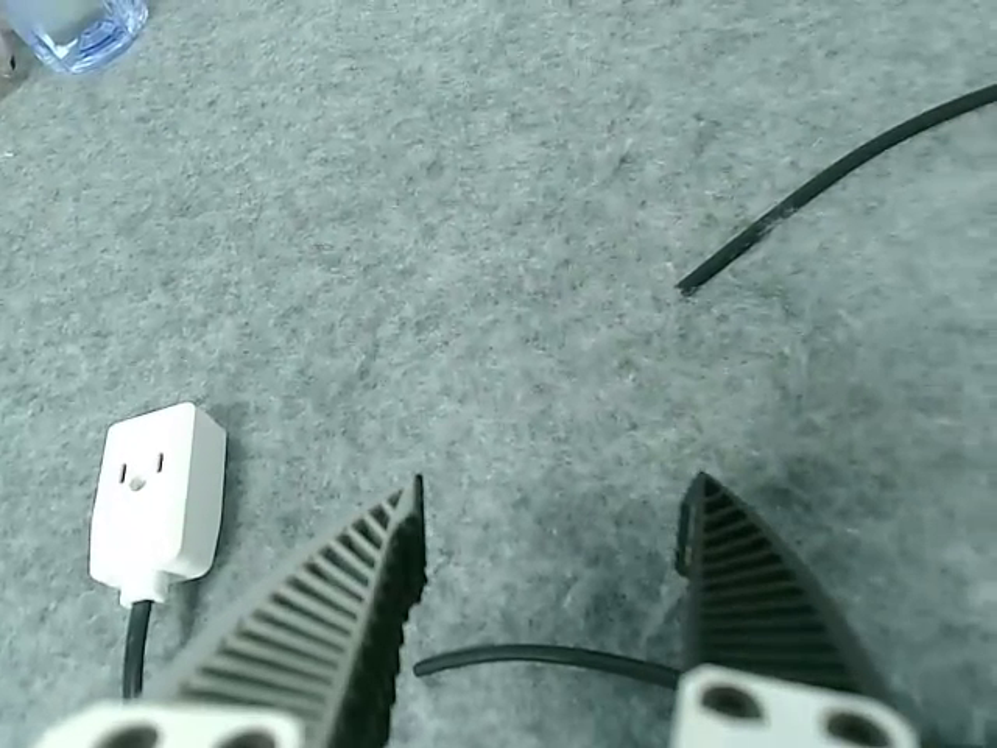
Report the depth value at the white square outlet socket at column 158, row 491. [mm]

175 mm

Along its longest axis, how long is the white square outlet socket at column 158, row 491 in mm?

51 mm

